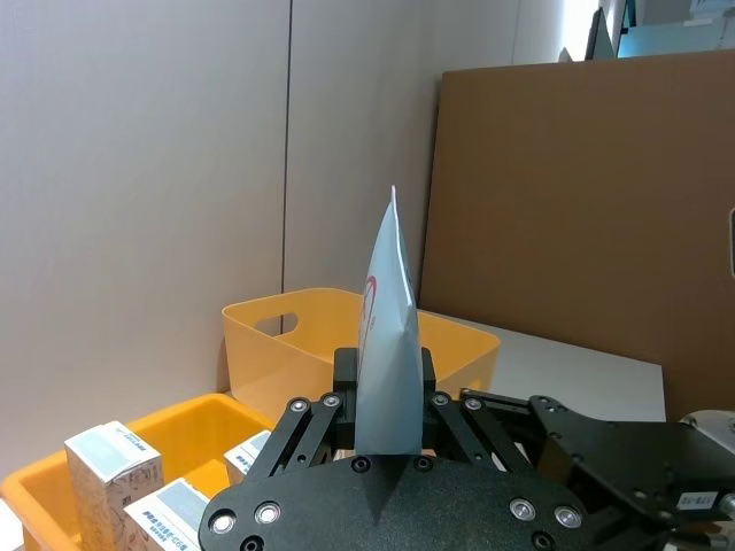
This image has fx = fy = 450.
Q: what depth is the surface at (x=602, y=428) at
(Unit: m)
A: ~0.219 m.
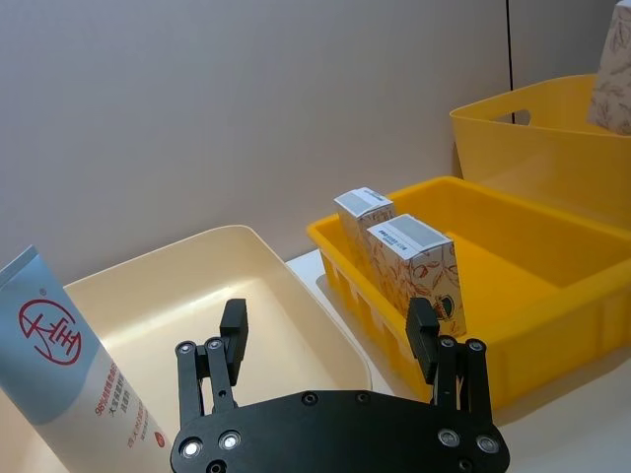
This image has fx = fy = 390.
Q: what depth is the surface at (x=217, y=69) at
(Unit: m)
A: ~0.418 m.
